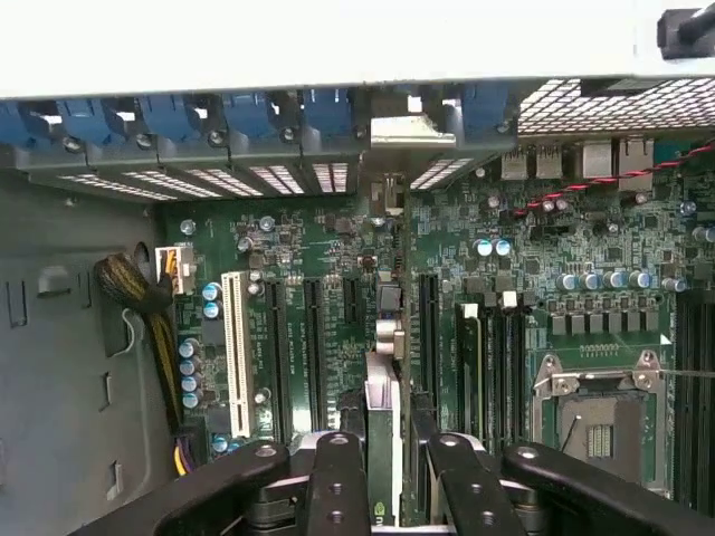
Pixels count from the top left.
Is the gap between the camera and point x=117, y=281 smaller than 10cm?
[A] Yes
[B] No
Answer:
[B]
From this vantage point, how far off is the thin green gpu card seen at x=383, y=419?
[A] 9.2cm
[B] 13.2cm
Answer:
[B]
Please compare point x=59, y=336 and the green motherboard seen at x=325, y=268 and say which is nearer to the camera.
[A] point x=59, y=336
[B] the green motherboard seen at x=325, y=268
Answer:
[A]
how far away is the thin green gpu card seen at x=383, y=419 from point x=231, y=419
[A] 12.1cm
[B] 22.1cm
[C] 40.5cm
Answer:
[A]
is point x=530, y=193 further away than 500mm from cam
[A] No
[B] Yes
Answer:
[A]
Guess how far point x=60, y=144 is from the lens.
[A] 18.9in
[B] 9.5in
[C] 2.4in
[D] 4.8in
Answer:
[D]
